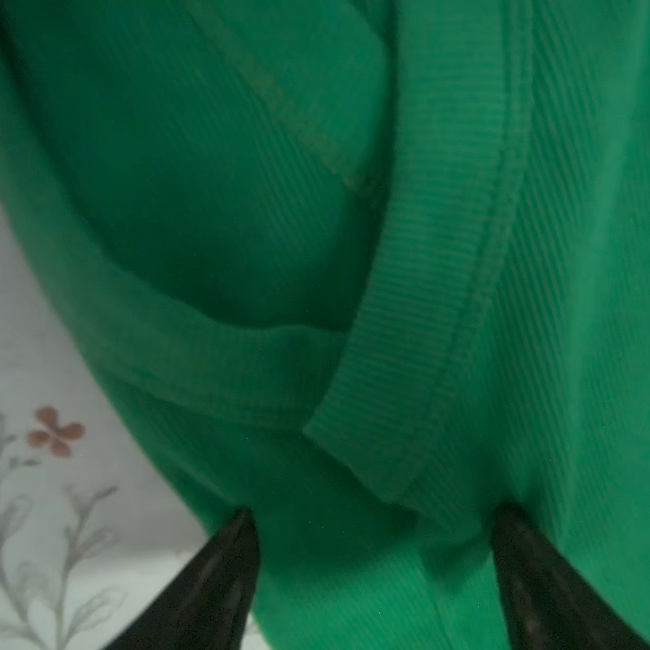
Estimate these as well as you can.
In the wrist view, how should the gripper be shifted to sit in line with the green fabric at (393, 242)? No need to be exact. Answer: right by 4 mm and up by 67 mm
How far should I advance the hand so its fingertips are level with the green fabric at (393, 242)? No need to be exact. Answer: 14 mm
